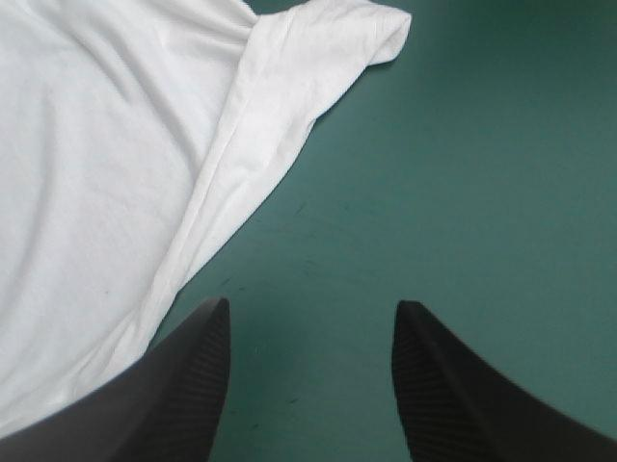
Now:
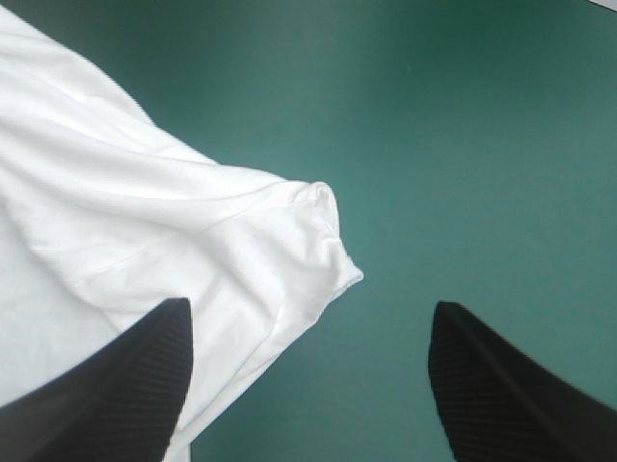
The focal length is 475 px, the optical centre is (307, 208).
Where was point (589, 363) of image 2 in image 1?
[604, 276]
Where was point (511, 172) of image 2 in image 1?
[555, 101]
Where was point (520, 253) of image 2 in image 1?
[553, 173]
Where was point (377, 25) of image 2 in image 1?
out of view
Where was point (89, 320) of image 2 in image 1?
[171, 172]
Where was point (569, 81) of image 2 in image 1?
out of view
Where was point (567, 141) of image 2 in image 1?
[611, 80]
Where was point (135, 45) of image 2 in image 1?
out of view
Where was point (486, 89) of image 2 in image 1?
[541, 24]
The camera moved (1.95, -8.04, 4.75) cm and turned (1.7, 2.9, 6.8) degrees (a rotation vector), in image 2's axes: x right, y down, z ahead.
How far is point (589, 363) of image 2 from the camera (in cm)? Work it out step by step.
Match in image 1: (604, 276)
Lens distortion: small
With the camera's turn undone = (604, 276) rotated by (-1.7, -2.9, -6.8) degrees = (579, 255)
Disparity in y = 255 - 363 = -108 px
Pixels from centre = 255 - 208 = 47 px
Depth = (focal length · move down - pixels from centre · move ahead) / disparity = (475 · (-8.04) - 47 · 4.75) / (-108) = (-3819 - 223.25) / (-108) = -4042.25 / (-108) = 37.4 cm
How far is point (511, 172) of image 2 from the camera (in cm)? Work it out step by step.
Match in image 1: (555, 101)
Lens distortion: small
With the camera's turn undone = (555, 101) rotated by (-1.7, -2.9, -6.8) degrees = (511, 92)
Disparity in y = 92 - 172 = -80 px
Pixels from centre = 92 - 208 = -116 px
Depth = (focal length · move down - pixels from centre · move ahead) / disparity = (475 · (-8.04) - (-116) · 4.75) / (-80) = (-3819 - (-551)) / (-80) = -3268 / (-80) = 40.9 cm
